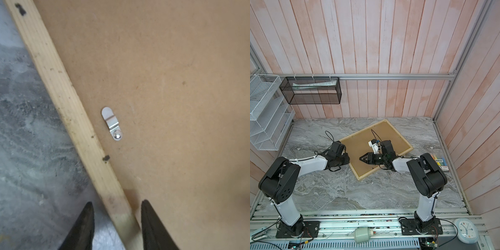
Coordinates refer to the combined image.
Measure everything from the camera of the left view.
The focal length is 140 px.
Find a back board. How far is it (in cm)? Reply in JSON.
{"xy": [202, 87], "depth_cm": 12.8}
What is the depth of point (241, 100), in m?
0.143
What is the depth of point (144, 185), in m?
0.107
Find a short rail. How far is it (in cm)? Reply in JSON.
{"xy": [60, 87], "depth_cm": 8.1}
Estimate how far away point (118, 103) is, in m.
0.104
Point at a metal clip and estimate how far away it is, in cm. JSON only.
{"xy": [113, 124], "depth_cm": 9.8}
